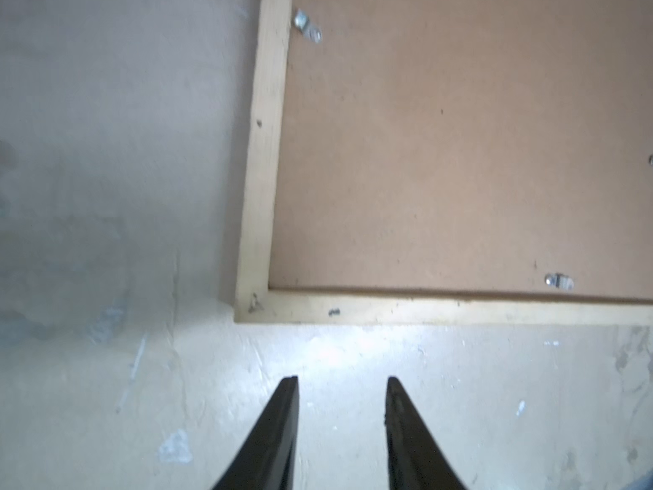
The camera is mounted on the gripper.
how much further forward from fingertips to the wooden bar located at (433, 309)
2.9 inches
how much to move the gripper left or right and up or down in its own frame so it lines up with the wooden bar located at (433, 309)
2.3 inches to the right, 1.2 inches down
